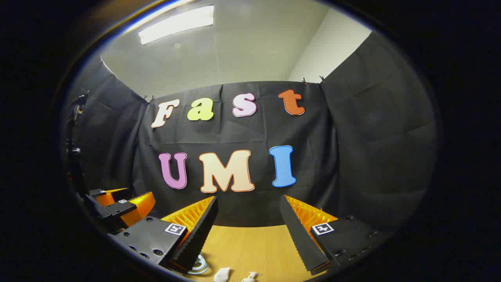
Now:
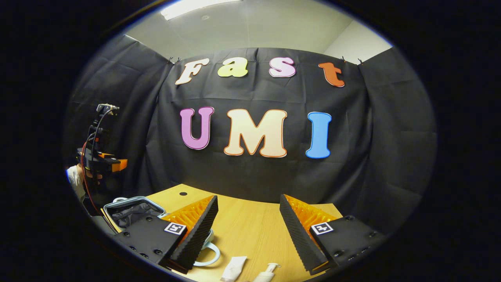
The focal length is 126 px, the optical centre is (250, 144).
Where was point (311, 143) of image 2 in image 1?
[276, 175]
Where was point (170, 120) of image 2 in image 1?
[150, 162]
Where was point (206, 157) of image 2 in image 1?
[187, 195]
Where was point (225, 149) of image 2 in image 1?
[201, 188]
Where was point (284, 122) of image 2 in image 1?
[248, 160]
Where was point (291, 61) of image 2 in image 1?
[252, 97]
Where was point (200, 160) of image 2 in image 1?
[182, 198]
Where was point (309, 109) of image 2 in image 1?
[270, 145]
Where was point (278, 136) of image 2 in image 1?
[244, 173]
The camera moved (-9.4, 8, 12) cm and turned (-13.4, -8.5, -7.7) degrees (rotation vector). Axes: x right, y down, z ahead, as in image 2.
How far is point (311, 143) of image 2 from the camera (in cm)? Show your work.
Same point in image 1: (276, 175)
Lens distortion: too large to triangulate
Estimated depth ~ 71.4 cm
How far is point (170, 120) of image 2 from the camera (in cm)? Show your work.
Same point in image 1: (150, 162)
Lens distortion: too large to triangulate
Estimated depth ~ 88.9 cm
